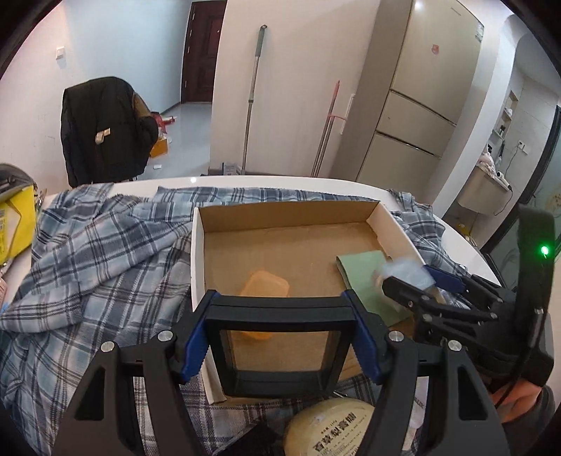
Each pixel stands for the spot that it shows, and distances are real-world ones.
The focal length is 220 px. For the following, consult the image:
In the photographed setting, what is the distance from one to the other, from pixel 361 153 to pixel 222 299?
1247 millimetres

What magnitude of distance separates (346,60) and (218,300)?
1554 millimetres

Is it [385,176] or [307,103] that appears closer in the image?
[385,176]

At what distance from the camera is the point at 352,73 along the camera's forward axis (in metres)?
1.067

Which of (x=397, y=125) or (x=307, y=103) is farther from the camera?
(x=307, y=103)

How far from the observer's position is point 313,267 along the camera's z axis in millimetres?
234

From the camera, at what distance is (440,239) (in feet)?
1.041

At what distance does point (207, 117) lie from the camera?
2.736 m

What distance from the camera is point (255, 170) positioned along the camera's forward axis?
5.197 feet

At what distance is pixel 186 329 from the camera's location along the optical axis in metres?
0.077

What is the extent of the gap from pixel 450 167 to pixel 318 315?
1702mm

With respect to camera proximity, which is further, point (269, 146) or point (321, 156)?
point (269, 146)

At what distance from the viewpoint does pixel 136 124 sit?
0.881 m

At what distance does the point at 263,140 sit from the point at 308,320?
4.957 feet

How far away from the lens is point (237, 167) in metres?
1.550

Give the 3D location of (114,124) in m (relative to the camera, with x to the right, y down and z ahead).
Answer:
(-0.894, -0.604, 0.782)

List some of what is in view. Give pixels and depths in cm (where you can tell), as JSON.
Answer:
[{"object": "beige fridge", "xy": [421, 99], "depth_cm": 76.4}, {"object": "yellow package", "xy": [13, 228]}, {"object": "black jacket", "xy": [106, 129]}, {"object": "black-framed clear case", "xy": [280, 344]}, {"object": "grey-handled mop", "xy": [260, 44]}, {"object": "dark wooden door", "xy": [201, 52]}]

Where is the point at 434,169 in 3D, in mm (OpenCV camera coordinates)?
(989, -431, 1073)
